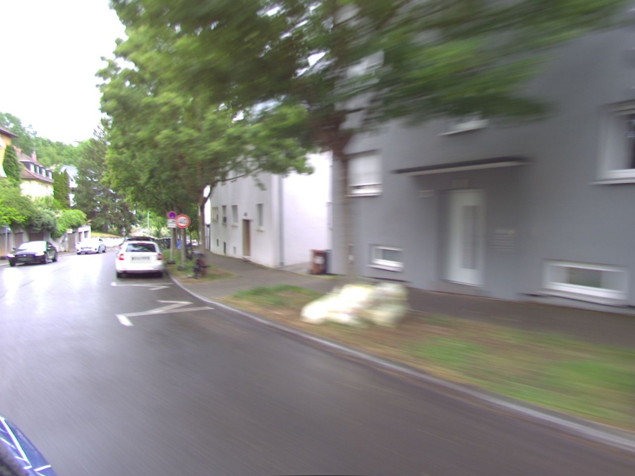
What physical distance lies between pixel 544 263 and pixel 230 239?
2252cm

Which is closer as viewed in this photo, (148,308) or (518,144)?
(518,144)

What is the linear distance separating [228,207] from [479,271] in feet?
71.3

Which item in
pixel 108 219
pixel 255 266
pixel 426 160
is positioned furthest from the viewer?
pixel 108 219

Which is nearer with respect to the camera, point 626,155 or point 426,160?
point 626,155

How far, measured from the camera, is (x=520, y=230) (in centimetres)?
740

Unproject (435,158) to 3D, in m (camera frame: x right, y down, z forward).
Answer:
(2.70, -1.77, 9.03)

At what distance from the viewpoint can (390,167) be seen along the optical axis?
1026cm

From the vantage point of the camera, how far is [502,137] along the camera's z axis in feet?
25.1

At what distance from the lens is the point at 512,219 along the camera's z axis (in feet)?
24.7

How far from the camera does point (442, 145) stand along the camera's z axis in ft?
29.1

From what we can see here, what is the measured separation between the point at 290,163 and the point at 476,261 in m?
8.74

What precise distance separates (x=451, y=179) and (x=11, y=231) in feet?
124

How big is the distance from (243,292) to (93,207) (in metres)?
71.4

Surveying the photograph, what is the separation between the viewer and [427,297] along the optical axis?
8.29 meters

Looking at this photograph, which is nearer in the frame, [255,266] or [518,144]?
[518,144]

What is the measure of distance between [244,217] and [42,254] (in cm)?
1307

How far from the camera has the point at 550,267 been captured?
276 inches

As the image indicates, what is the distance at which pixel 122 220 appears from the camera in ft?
251

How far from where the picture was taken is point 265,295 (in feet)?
31.0

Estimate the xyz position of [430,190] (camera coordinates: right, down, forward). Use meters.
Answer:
(2.62, -1.07, 9.12)

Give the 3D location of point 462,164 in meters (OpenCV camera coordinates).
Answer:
(2.88, -1.43, 7.83)

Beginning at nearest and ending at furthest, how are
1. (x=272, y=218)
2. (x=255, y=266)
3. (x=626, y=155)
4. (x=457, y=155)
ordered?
(x=626, y=155), (x=457, y=155), (x=272, y=218), (x=255, y=266)
